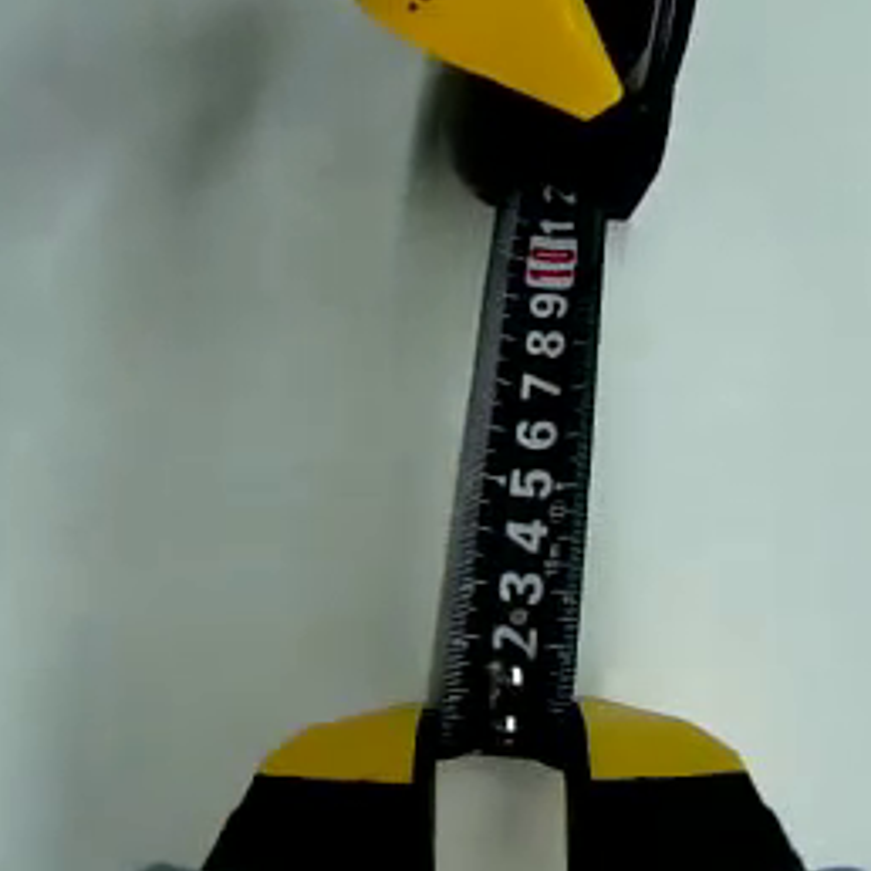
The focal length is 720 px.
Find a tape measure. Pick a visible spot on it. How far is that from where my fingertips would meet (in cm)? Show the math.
Where the fingertips would meet: pixel (530, 696), depth ~ 12.5 cm
Tape measure: pixel (508, 663), depth ~ 11.2 cm
Ahead = object depth - fingertip depth = 11.2 - 12.5 = -1.3 cm
Right of the fingertips ~ -0.4 cm
Down from the fingertips ~ -1.3 cm
Straight-line distance = sqrt(ahead**2 + right**2 + down**2) = sqrt((-1.3)**2 + (-0.4)**2 + (-1.3)**2) = 1.9 cm
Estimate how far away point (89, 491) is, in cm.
14.3
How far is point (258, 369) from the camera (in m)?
0.156
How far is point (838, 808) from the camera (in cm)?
11.9
